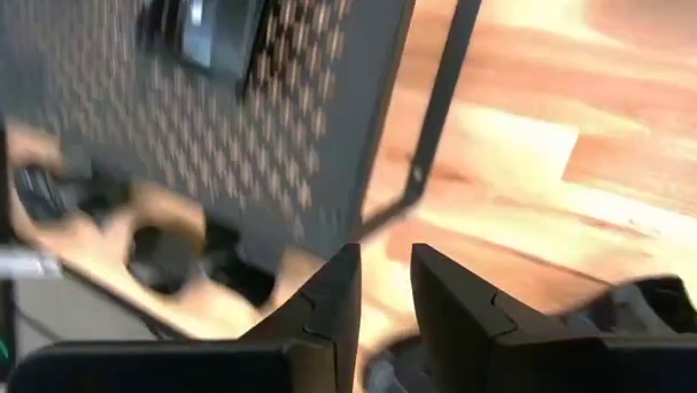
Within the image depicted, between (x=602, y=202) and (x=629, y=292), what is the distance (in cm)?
5.9

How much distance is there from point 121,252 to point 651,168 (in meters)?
0.519

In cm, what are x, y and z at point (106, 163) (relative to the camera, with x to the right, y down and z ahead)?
(-13.8, -1.9, 21.4)

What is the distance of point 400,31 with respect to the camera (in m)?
0.136

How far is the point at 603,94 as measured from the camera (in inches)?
8.81

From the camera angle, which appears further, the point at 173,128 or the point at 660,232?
the point at 660,232

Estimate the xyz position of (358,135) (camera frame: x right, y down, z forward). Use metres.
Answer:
(0.004, -0.024, 0.148)

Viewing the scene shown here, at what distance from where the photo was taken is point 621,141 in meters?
0.225

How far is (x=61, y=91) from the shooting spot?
8.57 inches

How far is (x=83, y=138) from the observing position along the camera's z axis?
21.8 cm

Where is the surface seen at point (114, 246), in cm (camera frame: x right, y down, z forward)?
(-28.5, 6.1, 45.6)

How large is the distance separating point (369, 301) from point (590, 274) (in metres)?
0.168

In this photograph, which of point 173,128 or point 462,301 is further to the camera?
point 173,128

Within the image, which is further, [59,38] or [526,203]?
[526,203]

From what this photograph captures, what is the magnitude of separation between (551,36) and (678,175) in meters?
0.112

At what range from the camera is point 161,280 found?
0.403 m

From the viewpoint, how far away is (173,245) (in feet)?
1.299

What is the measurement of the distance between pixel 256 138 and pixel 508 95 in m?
0.172

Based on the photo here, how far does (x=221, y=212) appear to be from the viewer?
185mm

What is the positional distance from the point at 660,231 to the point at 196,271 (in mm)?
390

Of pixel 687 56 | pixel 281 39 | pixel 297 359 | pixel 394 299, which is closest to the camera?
pixel 297 359

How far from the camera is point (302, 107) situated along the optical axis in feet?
0.512

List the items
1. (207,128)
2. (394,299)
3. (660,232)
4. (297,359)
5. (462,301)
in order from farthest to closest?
(394,299), (660,232), (207,128), (462,301), (297,359)
